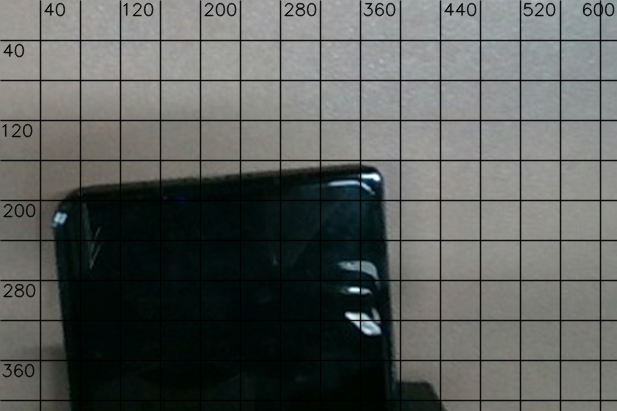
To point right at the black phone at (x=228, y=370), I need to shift 1.0 cm to the right and 1.0 cm up.
